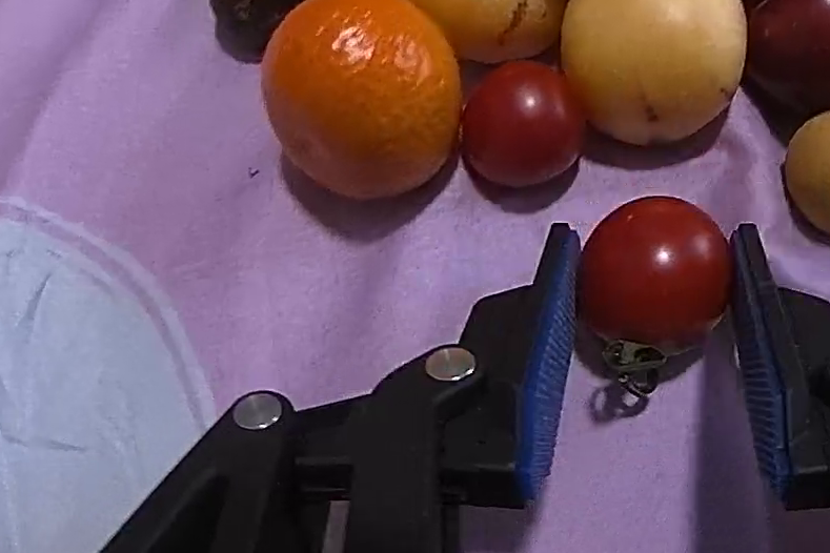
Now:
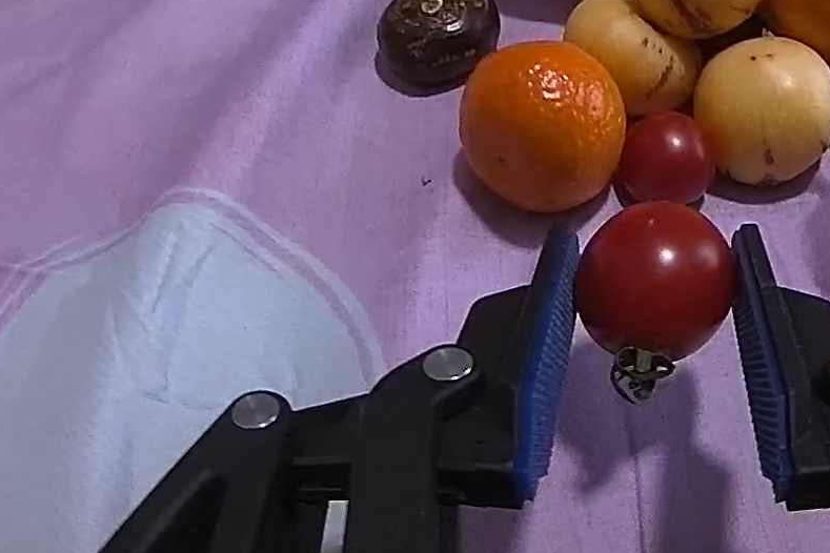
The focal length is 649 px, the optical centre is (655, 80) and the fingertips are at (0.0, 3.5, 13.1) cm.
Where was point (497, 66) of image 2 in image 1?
[293, 25]
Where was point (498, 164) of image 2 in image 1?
[304, 145]
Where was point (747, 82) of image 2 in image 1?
[616, 17]
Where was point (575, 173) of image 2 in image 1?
[390, 149]
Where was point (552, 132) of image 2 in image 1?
[354, 102]
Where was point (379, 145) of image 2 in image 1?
[205, 132]
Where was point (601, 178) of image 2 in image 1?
[434, 152]
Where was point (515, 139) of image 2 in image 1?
[314, 113]
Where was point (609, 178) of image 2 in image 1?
[449, 151]
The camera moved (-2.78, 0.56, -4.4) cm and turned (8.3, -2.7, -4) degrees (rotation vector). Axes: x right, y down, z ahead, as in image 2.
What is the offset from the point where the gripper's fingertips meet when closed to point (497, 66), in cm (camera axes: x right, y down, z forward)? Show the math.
Same point in image 1: (293, 25)
Lens distortion: too large to triangulate
Depth ≈ 16.6 cm
Right of the camera = (x - centre x) · depth / focal length = (497 - 655) · 16.6 / 649 = -4.0 cm
Down from the camera = (y - centre y) · depth / focal length = (66 - 80) · 16.6 / 649 = -0.4 cm
From the fingertips = (right, down, depth) - fingertips = (-4.0, -0.4, 16.6) - (0.0, 3.5, 13.1) = (-4.0, -3.9, 3.5) cm
Between the fingers? no
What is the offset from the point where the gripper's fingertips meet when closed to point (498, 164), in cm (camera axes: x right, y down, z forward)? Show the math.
Same point in image 1: (304, 145)
Lens distortion: too large to triangulate
Depth ≈ 16.4 cm
Right of the camera ≈ -4.1 cm
Down from the camera ≈ 2.2 cm
From the fingertips = (right, down, depth) - fingertips = (-4.1, 2.2, 16.4) - (0.0, 3.5, 13.1) = (-4.1, -1.3, 3.3) cm
Between the fingers? no
